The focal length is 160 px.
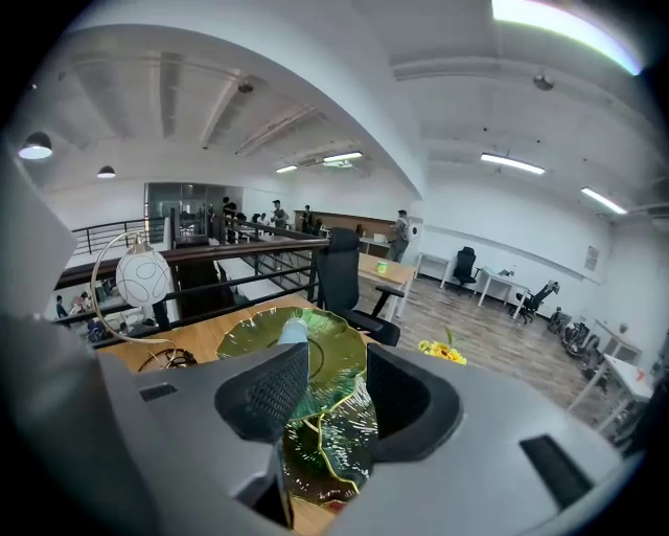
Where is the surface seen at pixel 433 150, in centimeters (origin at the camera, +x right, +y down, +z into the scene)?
(235.2, -281.5, 292.1)

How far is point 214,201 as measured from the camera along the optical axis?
4.271 m

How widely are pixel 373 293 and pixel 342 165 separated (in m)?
3.791

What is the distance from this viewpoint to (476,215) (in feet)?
10.067

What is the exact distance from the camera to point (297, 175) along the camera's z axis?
551.8 cm

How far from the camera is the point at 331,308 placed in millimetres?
1055

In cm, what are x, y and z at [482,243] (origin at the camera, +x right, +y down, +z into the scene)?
(368.6, -61.8, 310.4)

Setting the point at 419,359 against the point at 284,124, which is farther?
the point at 284,124

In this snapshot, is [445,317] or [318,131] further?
[318,131]

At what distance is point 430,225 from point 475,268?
1.638m

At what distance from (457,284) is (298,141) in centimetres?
581.6

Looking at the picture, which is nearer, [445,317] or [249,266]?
[445,317]

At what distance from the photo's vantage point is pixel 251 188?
5009 millimetres

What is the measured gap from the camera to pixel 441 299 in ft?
9.572

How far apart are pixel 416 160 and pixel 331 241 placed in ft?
9.750

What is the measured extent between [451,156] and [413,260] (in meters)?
2.875

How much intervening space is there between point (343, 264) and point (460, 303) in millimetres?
3231

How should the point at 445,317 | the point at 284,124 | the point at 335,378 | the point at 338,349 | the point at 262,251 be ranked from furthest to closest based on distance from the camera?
the point at 284,124 > the point at 445,317 > the point at 262,251 > the point at 338,349 > the point at 335,378

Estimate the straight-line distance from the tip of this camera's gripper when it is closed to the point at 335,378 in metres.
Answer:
0.067

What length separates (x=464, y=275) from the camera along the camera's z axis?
341.1cm

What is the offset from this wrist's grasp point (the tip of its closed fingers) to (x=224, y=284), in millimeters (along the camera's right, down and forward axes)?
(-660, 44, 739)

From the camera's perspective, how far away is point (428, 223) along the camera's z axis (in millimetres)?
3811

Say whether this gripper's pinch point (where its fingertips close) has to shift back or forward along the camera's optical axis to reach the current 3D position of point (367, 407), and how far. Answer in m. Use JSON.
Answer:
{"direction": "forward", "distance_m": 0.170}

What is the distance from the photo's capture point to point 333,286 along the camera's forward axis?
3.534 ft

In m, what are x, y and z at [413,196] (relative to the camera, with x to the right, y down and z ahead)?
(1.981, -1.810, 3.571)

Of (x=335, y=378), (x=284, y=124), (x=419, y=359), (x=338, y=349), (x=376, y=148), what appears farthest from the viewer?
(x=284, y=124)

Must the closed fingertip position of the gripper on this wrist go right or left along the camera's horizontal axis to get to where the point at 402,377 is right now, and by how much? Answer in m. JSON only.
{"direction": "right", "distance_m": 0.041}
